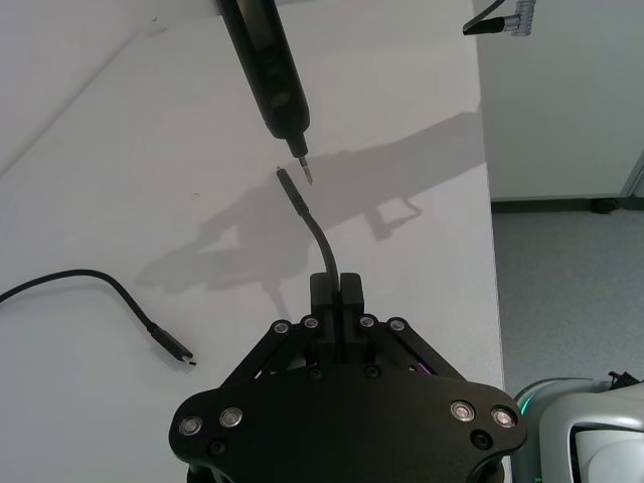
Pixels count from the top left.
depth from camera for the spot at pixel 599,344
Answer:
0.977 metres
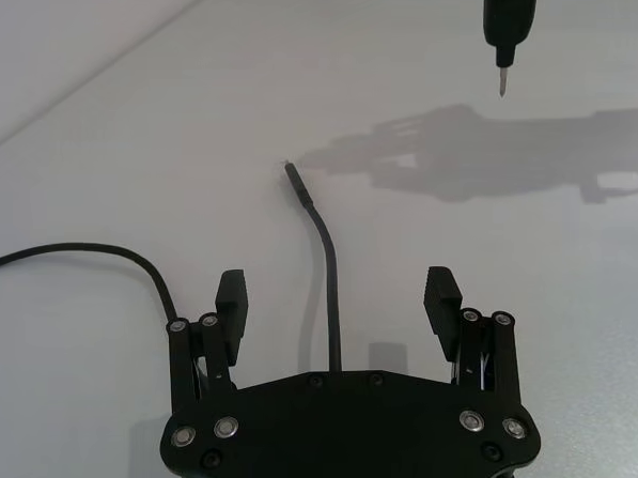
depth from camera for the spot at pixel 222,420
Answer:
0.112 metres
